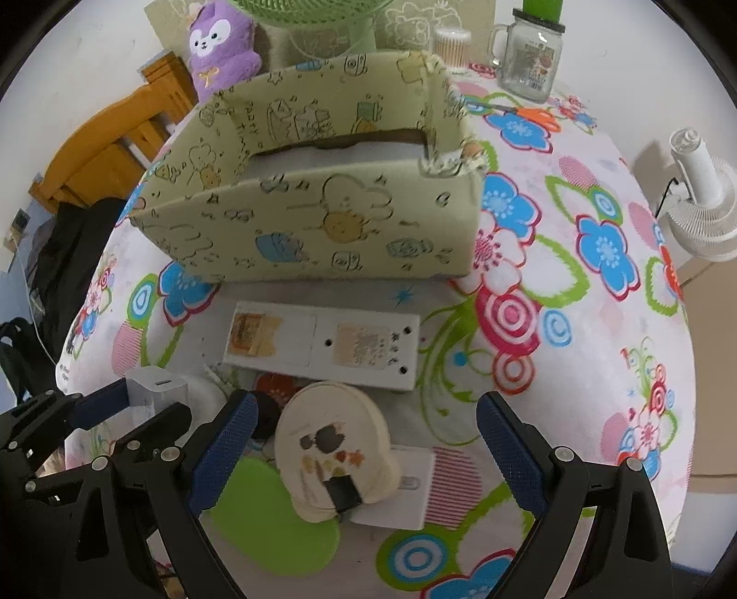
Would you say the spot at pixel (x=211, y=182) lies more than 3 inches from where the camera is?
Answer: Yes.
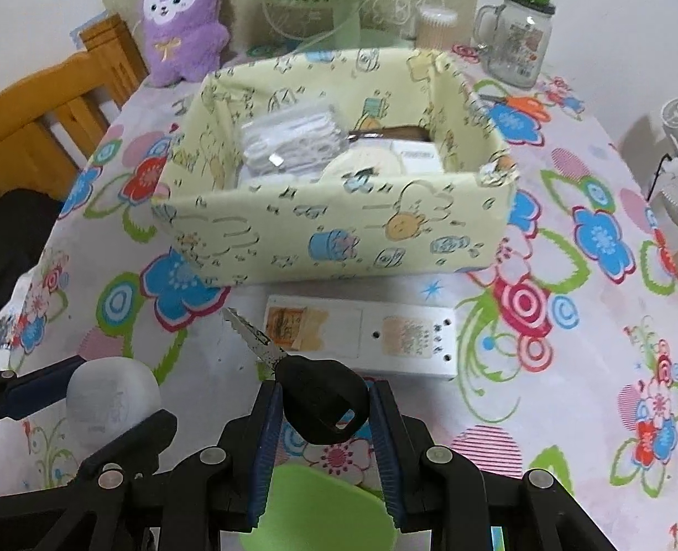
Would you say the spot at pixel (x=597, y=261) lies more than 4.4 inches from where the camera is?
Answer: Yes.
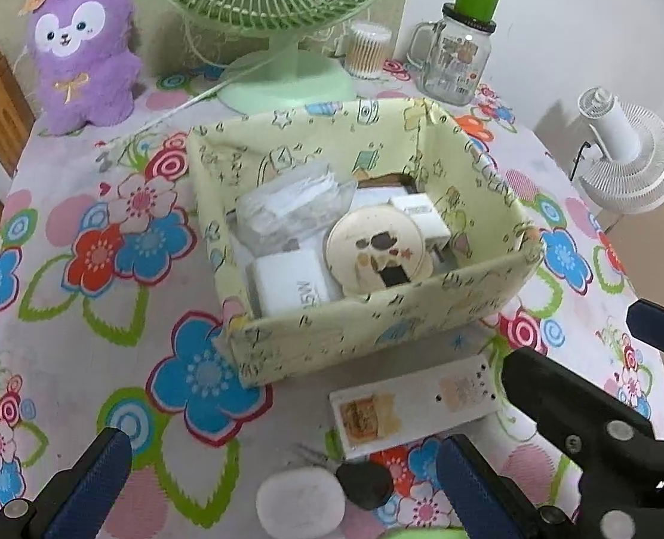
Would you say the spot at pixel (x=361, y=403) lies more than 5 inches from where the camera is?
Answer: Yes.
